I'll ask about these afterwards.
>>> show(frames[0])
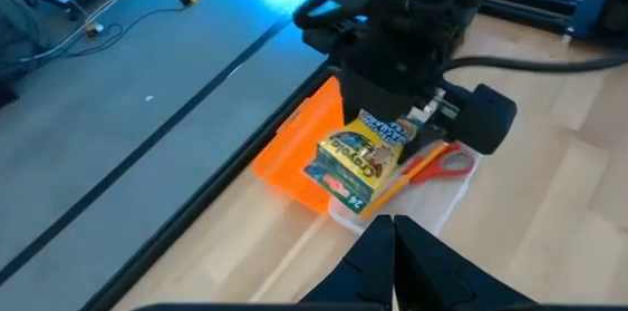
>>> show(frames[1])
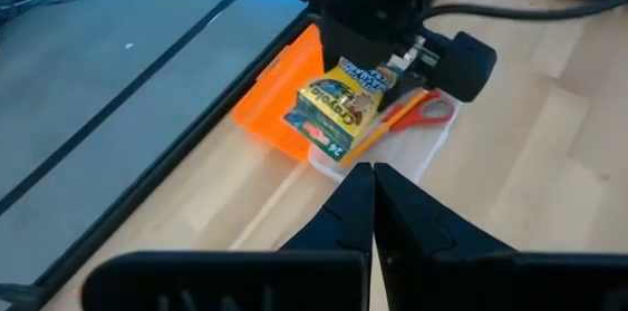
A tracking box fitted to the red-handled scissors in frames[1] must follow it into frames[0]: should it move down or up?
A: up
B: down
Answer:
B
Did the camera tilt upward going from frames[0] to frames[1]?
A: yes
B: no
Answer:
B
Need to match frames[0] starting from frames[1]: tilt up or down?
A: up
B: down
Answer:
A
